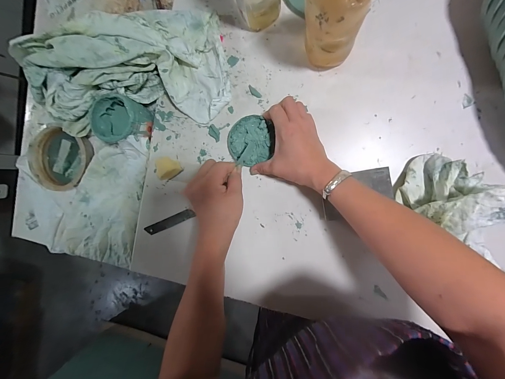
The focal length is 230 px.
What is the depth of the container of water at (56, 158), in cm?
44.3
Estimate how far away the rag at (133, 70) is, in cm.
37.8
